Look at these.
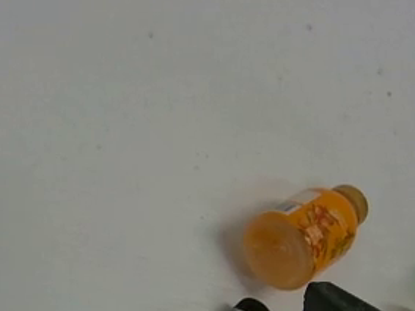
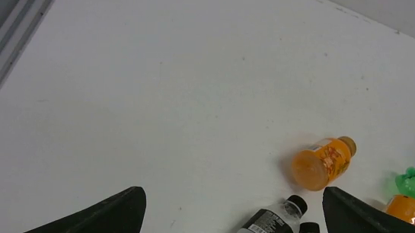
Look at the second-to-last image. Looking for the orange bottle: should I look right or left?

Right

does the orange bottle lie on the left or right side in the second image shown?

Right

